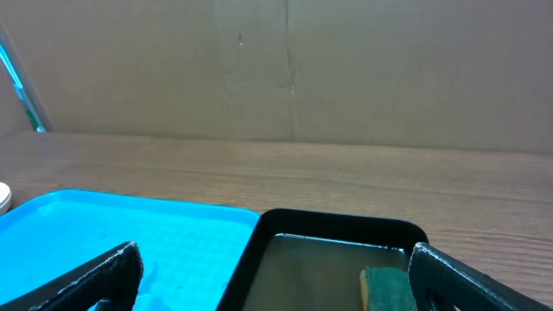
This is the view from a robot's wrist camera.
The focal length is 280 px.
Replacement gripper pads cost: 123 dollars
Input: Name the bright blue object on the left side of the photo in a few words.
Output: A shallow blue tray
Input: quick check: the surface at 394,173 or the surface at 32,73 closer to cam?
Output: The surface at 394,173
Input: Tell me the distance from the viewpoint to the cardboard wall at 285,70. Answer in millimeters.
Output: 584 mm
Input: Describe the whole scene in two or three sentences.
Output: A blue tray and a black tray sit side by side on a brown wood-grain surface, with a plain tan panel behind them. A green and yellowish sponge-like item rests in the black tray. Two dark gripper fingers reach in from the bottom corners.
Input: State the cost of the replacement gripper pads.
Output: The replacement gripper pads cost 123 dollars.
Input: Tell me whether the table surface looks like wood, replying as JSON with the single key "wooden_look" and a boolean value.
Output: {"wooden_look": true}
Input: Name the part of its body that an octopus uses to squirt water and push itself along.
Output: An octopus squirts water through its siphon to push itself along.
